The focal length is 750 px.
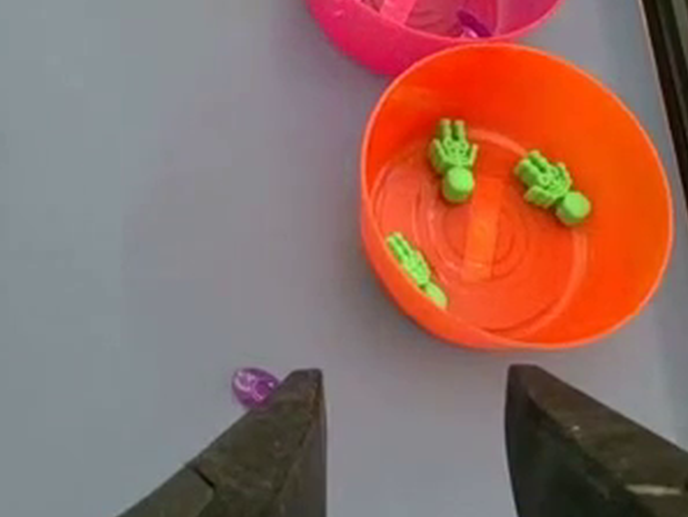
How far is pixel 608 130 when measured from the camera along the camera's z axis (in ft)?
0.966

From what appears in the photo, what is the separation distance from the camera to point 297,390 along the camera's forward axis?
0.317 feet

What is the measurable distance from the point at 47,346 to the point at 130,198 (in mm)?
62

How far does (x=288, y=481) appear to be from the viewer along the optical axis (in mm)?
74

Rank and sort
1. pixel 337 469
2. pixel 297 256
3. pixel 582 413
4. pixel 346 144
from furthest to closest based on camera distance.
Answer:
pixel 346 144 → pixel 297 256 → pixel 337 469 → pixel 582 413

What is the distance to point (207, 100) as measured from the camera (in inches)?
11.89

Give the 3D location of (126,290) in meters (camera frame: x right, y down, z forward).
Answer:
(-0.078, 0.012, 0.268)

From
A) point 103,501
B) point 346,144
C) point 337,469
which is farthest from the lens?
point 346,144

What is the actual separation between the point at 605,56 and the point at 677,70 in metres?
0.033

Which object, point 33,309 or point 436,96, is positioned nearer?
point 33,309

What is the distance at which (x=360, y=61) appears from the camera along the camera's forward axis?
32.3 centimetres

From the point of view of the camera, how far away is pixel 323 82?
1.041ft

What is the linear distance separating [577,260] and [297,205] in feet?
0.381

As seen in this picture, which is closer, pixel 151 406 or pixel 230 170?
pixel 151 406

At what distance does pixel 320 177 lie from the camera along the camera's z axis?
0.988 ft

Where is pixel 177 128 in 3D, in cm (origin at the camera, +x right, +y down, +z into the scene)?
(-6.5, -5.0, 29.5)

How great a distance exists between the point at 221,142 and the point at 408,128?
74 millimetres

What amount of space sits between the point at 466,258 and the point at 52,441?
0.166m

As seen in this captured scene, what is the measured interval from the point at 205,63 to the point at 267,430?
0.820 feet

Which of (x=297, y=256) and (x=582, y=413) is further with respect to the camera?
(x=297, y=256)

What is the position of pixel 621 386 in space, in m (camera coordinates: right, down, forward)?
(0.110, 0.051, 0.298)

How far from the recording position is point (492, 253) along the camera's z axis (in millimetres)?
303

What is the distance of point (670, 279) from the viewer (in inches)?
12.66
